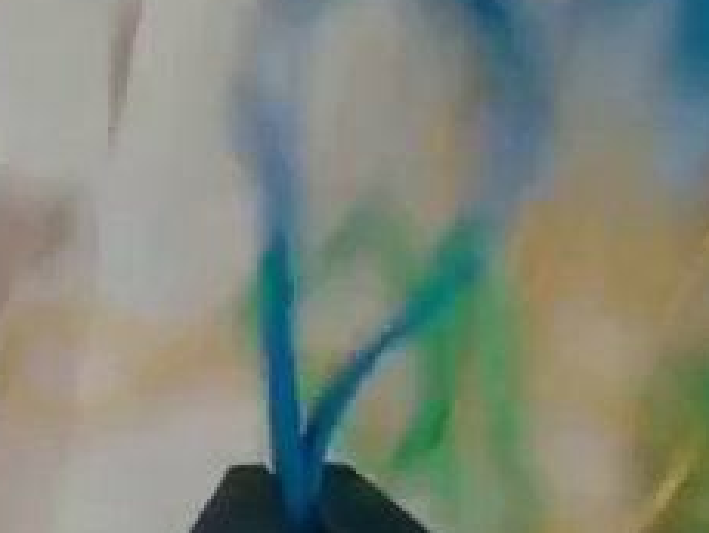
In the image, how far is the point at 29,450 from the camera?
0.676 ft

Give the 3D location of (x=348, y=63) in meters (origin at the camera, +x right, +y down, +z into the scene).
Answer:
(-0.003, -0.052, 0.269)

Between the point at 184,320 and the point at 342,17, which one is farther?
the point at 342,17

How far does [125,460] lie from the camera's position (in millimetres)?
211

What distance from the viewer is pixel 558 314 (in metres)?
0.258

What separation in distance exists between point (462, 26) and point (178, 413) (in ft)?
0.441

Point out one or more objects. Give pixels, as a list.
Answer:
- thin blue rubber band (369, 147)

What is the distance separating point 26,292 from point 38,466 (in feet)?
0.131

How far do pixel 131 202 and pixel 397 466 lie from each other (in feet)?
0.285

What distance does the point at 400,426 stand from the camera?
0.767 ft

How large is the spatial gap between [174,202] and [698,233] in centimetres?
13.7

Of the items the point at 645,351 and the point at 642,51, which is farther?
the point at 642,51

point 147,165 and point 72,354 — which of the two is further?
point 147,165

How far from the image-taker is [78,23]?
0.251 m

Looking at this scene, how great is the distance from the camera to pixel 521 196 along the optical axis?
0.882 feet

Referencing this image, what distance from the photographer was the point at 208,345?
0.746ft

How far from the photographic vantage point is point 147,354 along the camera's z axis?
0.222 m

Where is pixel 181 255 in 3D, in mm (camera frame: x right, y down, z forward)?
(-41, -2, 234)
